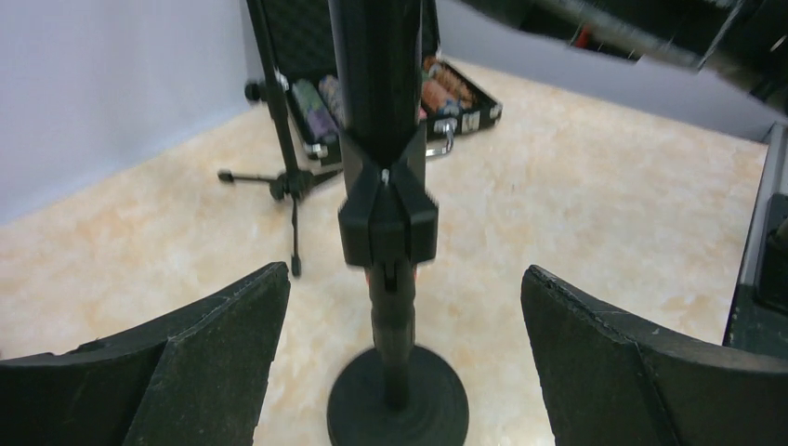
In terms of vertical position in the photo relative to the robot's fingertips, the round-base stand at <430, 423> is further down.
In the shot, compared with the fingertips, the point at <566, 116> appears higher.
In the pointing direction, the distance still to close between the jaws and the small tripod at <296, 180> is 25.6 centimeters.
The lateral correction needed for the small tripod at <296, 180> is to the left.
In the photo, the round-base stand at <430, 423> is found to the right of the gripper.
